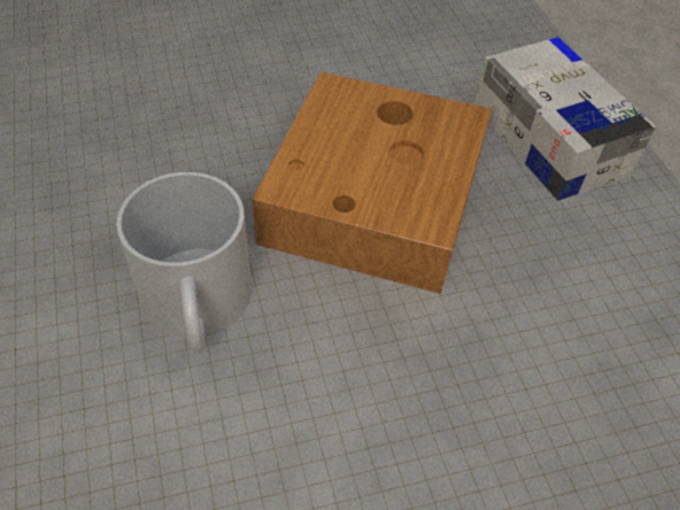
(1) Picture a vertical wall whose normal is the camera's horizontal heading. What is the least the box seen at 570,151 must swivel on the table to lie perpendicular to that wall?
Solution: 28 degrees
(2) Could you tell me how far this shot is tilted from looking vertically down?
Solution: 39 degrees
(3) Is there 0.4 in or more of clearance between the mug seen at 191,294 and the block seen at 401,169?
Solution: yes
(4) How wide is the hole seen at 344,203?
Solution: 0.7 in
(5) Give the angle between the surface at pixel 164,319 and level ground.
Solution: 90 degrees
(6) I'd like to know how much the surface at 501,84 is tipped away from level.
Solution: 89 degrees
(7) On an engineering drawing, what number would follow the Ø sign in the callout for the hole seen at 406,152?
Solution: 1.1 in
